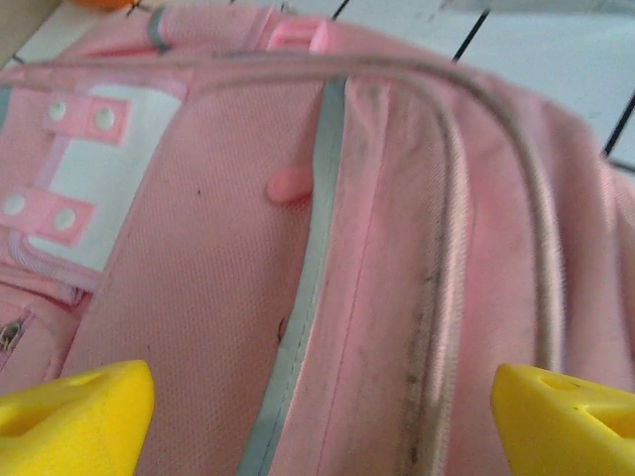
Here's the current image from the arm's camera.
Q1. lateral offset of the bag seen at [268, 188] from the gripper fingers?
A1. For the bag seen at [268, 188]: 2.0 centimetres left.

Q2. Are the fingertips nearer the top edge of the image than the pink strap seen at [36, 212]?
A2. No.

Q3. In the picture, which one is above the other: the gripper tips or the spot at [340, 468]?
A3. In the picture, the gripper tips are above the spot at [340, 468].

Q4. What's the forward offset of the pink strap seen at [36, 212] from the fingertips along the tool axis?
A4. Estimated 11.5 centimetres.

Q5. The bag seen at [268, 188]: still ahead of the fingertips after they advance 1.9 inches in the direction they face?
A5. yes

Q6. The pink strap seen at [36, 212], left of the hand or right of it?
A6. Should be left.

